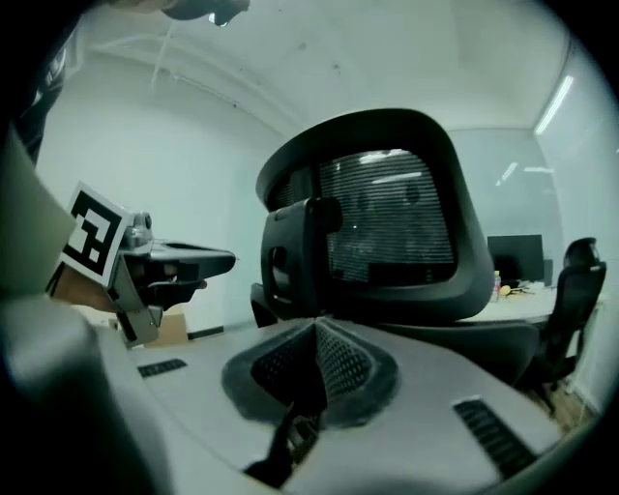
Quick one: the surface at 184,241 or the surface at 223,232, which is farther out from the camera?
the surface at 223,232
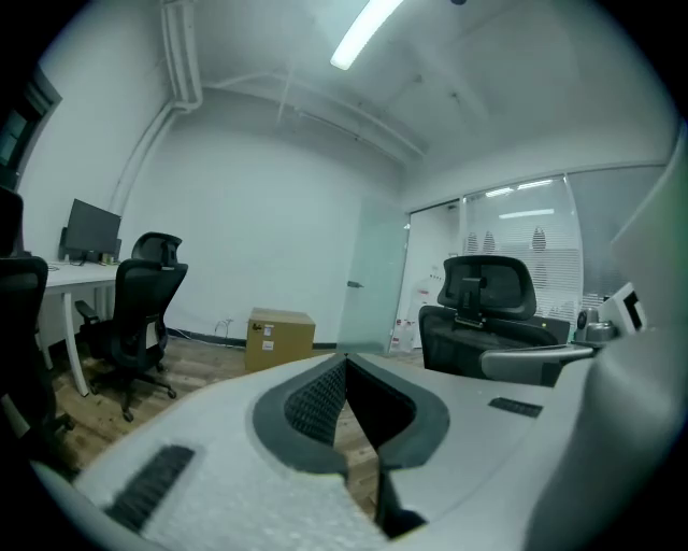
Quick one: the surface at 197,266 or the surface at 425,146, which is farther out from the camera?
the surface at 425,146
